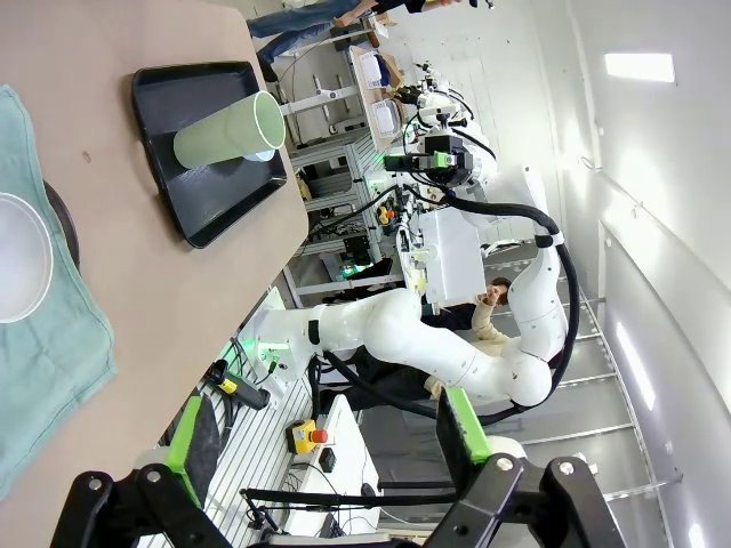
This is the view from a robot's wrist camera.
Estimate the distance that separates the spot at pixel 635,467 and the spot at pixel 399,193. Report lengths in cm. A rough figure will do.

255

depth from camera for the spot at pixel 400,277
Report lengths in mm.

2594

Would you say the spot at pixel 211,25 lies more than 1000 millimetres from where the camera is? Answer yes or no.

no

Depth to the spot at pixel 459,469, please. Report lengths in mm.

111

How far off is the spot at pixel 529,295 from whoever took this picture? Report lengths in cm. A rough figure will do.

83

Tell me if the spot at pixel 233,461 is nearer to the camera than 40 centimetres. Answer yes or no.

no

